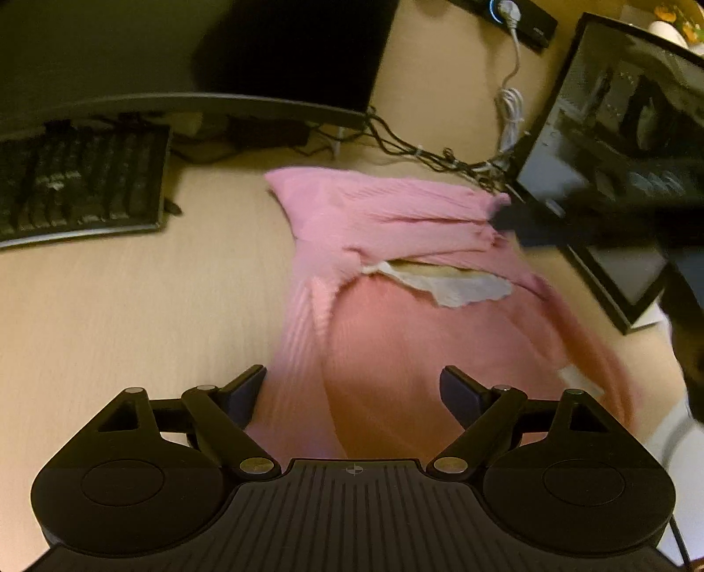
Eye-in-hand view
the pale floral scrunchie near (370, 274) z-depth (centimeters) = No pale floral scrunchie visible
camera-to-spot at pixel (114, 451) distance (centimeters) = 5.3
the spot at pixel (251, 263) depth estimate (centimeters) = 25.3
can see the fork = No
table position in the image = (131, 317)
